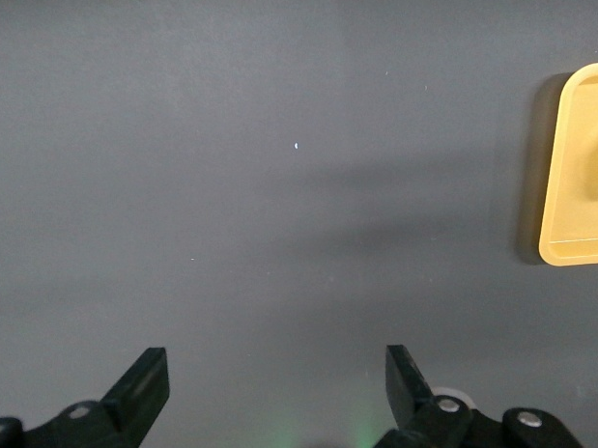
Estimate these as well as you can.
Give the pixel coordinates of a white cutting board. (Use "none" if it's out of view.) none
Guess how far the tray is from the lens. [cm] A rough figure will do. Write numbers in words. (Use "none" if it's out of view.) fifty-one centimetres
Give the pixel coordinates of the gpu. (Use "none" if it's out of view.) none
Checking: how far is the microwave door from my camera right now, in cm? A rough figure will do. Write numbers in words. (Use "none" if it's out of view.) none
